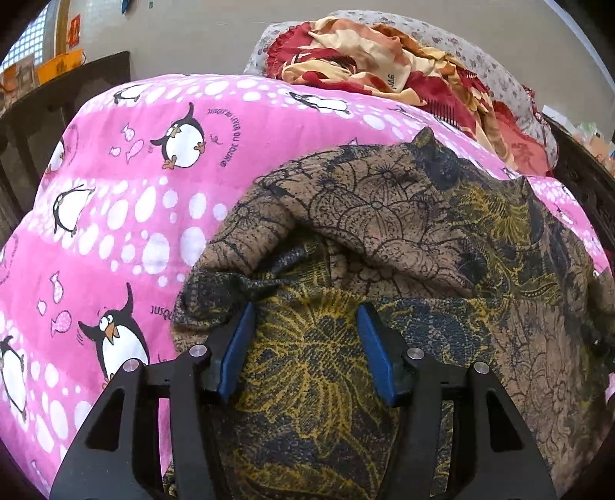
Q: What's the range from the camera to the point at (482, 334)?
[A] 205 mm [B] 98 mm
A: B
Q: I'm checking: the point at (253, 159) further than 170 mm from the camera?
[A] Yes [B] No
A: B
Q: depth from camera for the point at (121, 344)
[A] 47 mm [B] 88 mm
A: B
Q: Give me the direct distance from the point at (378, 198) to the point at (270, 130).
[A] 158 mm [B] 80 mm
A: B
